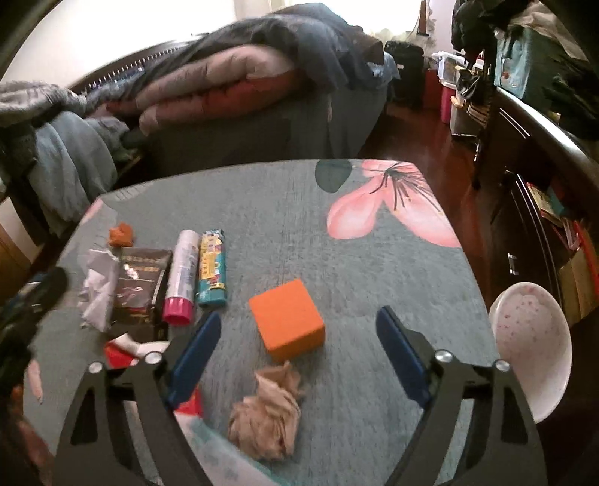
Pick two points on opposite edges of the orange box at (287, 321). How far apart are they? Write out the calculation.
Physical size ≈ 3.4 cm
Opposite edges: (259, 333), (317, 309)
Apparent size = sqrt((317 - 259)^2 + (333 - 309)^2) = 63 px
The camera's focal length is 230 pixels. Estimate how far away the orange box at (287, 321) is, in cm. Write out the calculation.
Distance from the camera = focal length * physical size / apparent size = 230 * 3.4 / 63 = 12.4 cm
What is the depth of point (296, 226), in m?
0.216
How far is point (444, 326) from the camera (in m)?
0.140
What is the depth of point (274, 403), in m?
0.094
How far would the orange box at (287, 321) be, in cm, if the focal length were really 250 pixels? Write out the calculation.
Distance from the camera = focal length * physical size / apparent size = 250 * 3.4 / 63 = 13.5 cm
